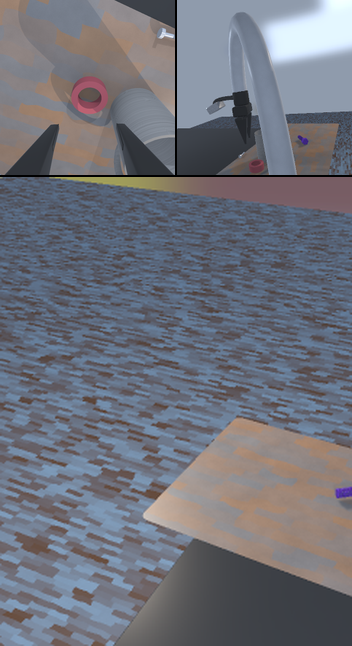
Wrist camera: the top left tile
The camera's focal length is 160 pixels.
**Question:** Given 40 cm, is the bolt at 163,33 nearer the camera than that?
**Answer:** yes

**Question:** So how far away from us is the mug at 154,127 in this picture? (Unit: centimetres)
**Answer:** The distance from the camera to the mug at 154,127 is 14.9 cm.

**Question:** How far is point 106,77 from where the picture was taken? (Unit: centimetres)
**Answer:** Along the camera's viewing axis, point 106,77 is 22.1 cm out.

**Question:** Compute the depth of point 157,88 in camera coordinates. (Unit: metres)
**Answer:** The z-distance from the camera to point 157,88 is 0.228 m.

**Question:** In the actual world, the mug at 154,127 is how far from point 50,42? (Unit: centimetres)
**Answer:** Between the mug at 154,127 and point 50,42, the distance is 15.3 cm.

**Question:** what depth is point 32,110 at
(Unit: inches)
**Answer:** Point 32,110 is at a depth of 9.5 in.

